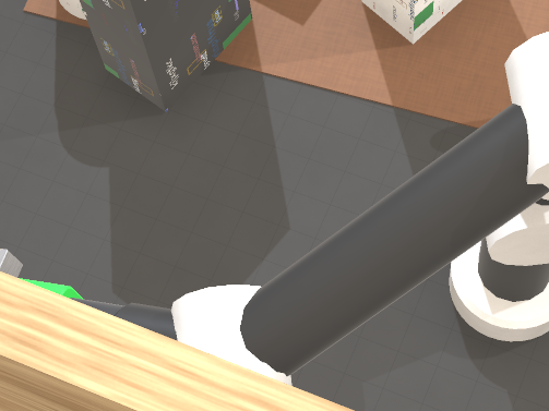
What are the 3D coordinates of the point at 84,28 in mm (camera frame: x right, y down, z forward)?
(-148, -138, 1043)

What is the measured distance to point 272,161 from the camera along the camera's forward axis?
3.230 feet

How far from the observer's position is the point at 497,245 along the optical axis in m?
0.765

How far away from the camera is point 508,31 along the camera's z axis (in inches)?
39.83

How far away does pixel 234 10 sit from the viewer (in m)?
0.997

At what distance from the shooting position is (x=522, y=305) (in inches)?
35.01

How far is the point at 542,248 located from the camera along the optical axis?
2.544 ft

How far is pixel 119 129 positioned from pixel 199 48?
86mm

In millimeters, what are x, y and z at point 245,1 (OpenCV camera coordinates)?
(-22, -153, 1004)

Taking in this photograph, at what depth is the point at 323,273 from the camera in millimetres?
716

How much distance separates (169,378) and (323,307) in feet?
1.277

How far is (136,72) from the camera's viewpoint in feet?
3.202

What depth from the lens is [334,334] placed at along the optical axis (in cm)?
72.5

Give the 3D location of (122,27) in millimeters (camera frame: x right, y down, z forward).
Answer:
(-104, -122, 917)
